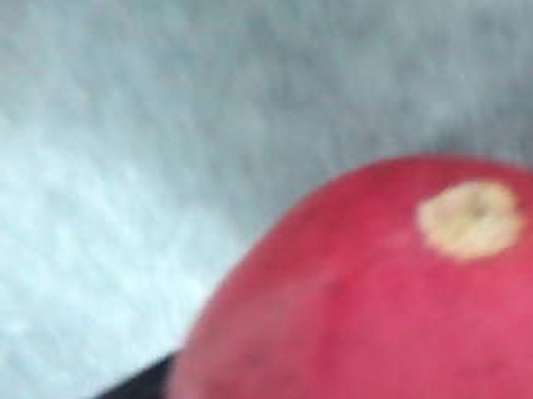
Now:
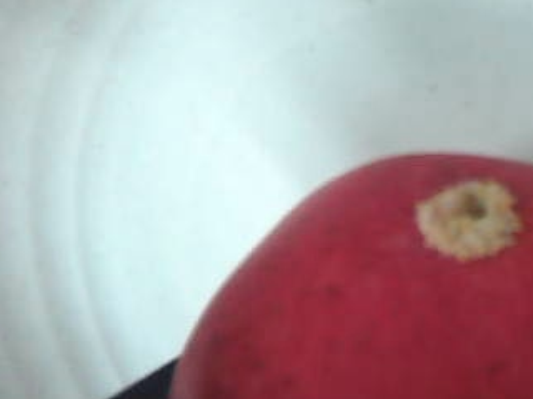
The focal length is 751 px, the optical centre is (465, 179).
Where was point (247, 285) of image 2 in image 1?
on the gripper
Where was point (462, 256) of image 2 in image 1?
moved
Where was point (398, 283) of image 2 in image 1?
moved
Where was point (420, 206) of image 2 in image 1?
moved
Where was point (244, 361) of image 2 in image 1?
on the gripper
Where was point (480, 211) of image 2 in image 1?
moved
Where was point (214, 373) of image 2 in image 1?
on the gripper
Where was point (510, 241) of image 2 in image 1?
moved
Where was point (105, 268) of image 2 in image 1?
out of view
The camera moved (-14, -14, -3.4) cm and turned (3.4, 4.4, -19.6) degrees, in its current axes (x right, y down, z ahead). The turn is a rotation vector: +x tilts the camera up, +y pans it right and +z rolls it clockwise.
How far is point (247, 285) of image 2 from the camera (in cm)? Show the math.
In image 1: it moves with the camera, so can't triangulate
Estimated depth ≈ 8.8 cm
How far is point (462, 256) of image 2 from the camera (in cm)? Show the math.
In image 1: it moved, so can't triangulate
Estimated depth ≈ 8.0 cm
